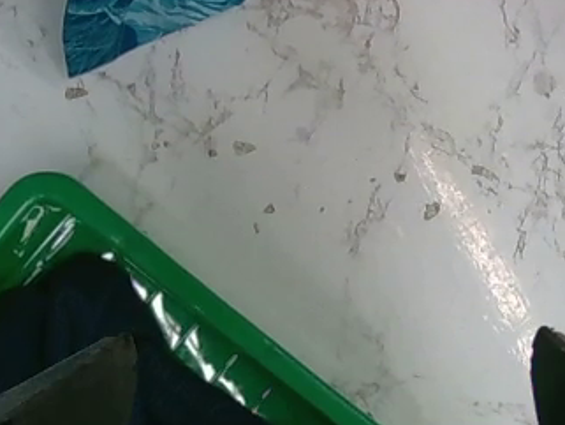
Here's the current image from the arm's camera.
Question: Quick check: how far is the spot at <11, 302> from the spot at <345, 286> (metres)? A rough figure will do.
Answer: 0.16

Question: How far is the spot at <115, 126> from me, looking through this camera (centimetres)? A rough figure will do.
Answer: 35

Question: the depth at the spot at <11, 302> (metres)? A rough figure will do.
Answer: 0.32

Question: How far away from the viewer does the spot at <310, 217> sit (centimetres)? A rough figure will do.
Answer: 36

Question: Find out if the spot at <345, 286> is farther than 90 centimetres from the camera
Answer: No.

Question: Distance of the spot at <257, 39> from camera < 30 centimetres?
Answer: No.

